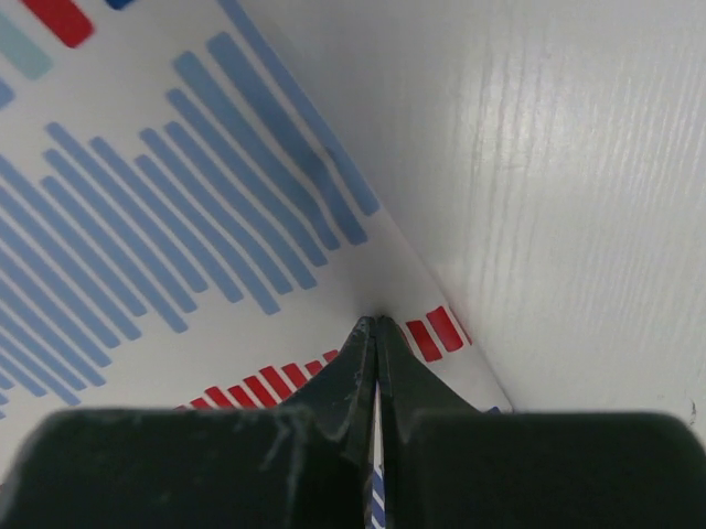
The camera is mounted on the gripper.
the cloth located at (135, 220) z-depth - 14.2cm.
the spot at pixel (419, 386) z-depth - 8.7cm.
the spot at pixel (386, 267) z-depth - 14.4cm.
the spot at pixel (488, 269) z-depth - 14.3cm.
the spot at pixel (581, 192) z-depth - 12.9cm.
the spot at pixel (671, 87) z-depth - 11.5cm.
